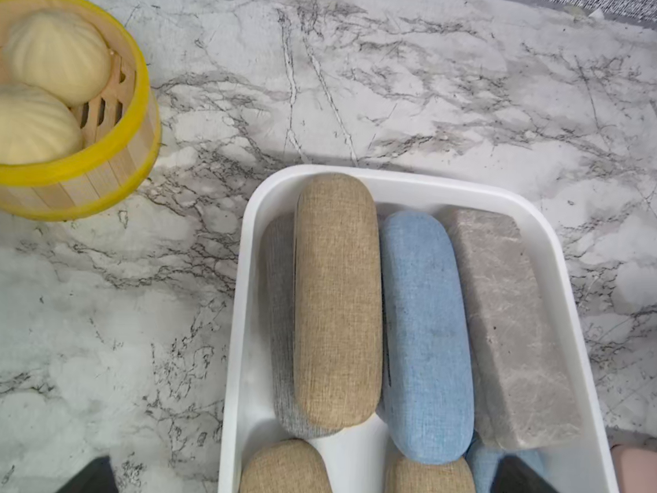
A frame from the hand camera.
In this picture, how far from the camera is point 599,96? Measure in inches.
Close to 19.6 inches.

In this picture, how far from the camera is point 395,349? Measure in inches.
Close to 9.8 inches.

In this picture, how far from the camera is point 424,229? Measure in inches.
Close to 11.2 inches.

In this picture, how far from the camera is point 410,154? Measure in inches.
Close to 15.7 inches.

